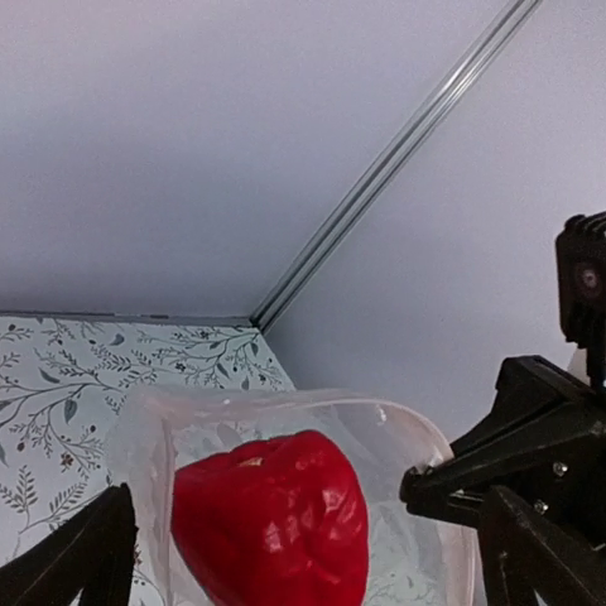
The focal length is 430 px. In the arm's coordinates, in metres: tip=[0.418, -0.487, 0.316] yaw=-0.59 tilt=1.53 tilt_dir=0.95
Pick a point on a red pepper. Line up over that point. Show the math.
Red pepper: at (269, 520)
Spot straight below the gripper: (237, 560)
Gap right in the picture ≈ 0.002 m
Gap up in the picture ≈ 0.010 m
Picture right, in the arm's axes = (cos(yaw), sin(yaw)) = (cos(-0.59), sin(-0.59)) = (0.831, -0.556)
Picture up, in the arm's axes = (-sin(yaw), cos(yaw)) = (0.556, 0.831)
Move = gap right · picture right + gap up · picture up = 0.002 · (0.831, -0.556) + 0.010 · (0.556, 0.831) = (0.007, 0.007) m
Target = tip + move = (0.418, -0.487) + (0.007, 0.007) = (0.425, -0.480) m
Distance to move = √(0.007² + 0.007²) = 0.010 m
Lined up before the move (within 0.02 m)? 0.010 < 0.02, so yes
